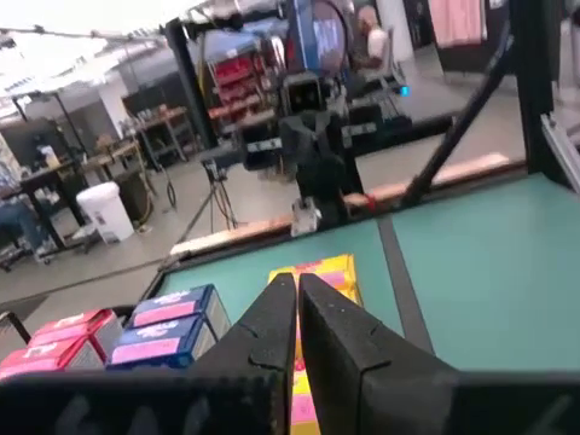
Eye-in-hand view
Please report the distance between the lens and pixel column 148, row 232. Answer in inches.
Pixel column 148, row 232 sits about 158.9 inches away.
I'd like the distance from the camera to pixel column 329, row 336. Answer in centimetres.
It's about 7.3 centimetres away.
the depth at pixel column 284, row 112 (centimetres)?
Roughly 50.8 centimetres.
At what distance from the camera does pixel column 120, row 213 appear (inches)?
It's 156.9 inches away.
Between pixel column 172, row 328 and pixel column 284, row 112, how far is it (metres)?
Straight line: 0.321 metres.
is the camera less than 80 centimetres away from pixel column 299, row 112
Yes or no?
yes
